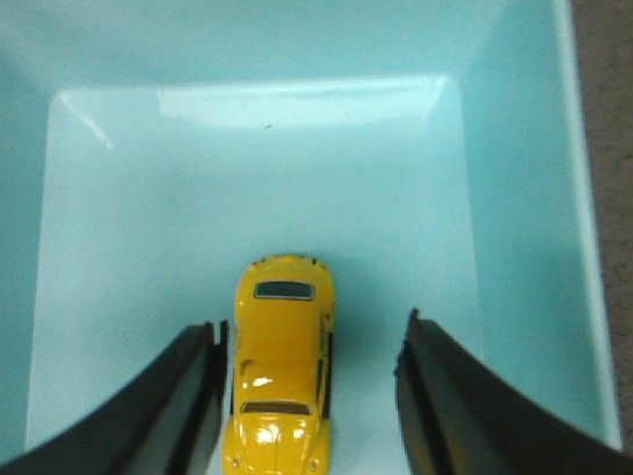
The 3D distance between the spot at (x=516, y=153) and the spot at (x=621, y=185) comes to 9.8 centimetres.
The camera is separated from the spot at (x=377, y=128) by 30.5 centimetres.
Seen from the camera, the spot at (x=308, y=372) lies at a depth of 24.4 centimetres.
